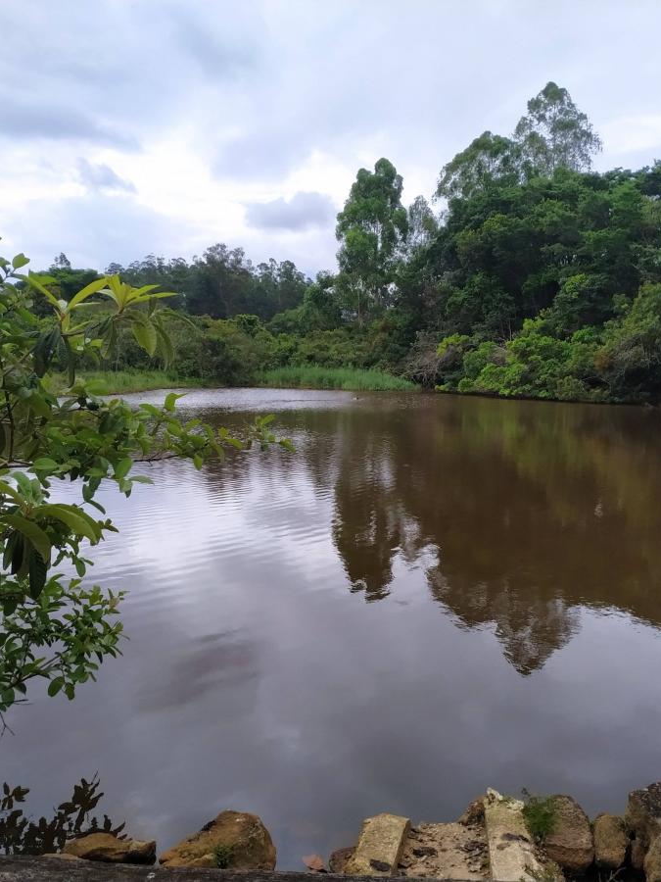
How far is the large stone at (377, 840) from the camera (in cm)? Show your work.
Endpoints: (389, 813), (368, 875)
True size ~ 21.7 cm
Size in the image = sqrt((389 - 368)**2 + (875 - 813)**2) = 65 px
Focal length ~ 660 px
Distance = focal length * true size / size in the image = 660 * 21.7 / 65 = 220.3 cm
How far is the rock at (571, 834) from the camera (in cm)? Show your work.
Endpoints: (568, 796), (568, 872)
True size ~ 26.0 cm
Size in the image = 872 - 796 = 76 px
Distance = focal length * true size / size in the image = 660 * 26.0 / 76 = 225.8 cm
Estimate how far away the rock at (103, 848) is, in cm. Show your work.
Endpoints: (63, 846), (156, 856)
True size ~ 31.2 cm
Size in the image = sqrt((156 - 63)**2 + (856 - 846)**2) = 94 px
Distance = focal length * true size / size in the image = 660 * 31.2 / 94 = 219.1 cm
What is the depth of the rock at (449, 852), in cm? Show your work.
Endpoints: (403, 849), (487, 855)
True size ~ 28.5 cm
Size in the image = sqrt((487 - 403)**2 + (855 - 849)**2) = 84 px
Distance = focal length * true size / size in the image = 660 * 28.5 / 84 = 223.9 cm
